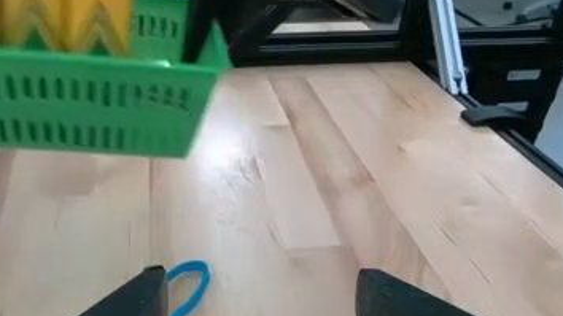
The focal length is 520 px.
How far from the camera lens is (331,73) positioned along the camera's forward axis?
0.65 m

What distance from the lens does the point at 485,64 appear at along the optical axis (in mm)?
728

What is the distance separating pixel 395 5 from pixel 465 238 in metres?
0.17

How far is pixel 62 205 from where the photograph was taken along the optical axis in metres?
0.38

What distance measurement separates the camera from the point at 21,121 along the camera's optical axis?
0.23 m

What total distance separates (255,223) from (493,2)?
4072 millimetres

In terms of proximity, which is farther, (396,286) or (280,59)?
(280,59)

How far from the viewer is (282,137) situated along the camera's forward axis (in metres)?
0.50

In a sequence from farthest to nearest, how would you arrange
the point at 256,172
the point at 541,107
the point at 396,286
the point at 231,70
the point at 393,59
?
the point at 541,107 → the point at 393,59 → the point at 231,70 → the point at 256,172 → the point at 396,286

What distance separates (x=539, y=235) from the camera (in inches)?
15.24

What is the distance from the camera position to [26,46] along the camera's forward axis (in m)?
0.22

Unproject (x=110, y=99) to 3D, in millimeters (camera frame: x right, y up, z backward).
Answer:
(-76, 26, -223)

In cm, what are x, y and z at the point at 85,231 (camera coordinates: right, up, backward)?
(-14.2, -5.3, -35.6)

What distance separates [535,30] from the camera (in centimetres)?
77.2

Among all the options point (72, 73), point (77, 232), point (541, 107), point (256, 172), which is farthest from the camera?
point (541, 107)

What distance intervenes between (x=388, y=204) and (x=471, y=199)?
0.07 meters

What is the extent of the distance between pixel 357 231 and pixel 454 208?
8.5 cm

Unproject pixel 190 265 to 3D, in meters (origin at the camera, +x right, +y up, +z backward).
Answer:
(-0.060, -0.071, -0.330)

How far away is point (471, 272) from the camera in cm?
34.8

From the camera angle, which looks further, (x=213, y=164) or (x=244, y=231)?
(x=213, y=164)

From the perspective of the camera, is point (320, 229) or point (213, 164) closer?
point (320, 229)

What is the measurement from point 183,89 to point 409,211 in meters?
0.23

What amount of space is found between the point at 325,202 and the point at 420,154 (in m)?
0.12
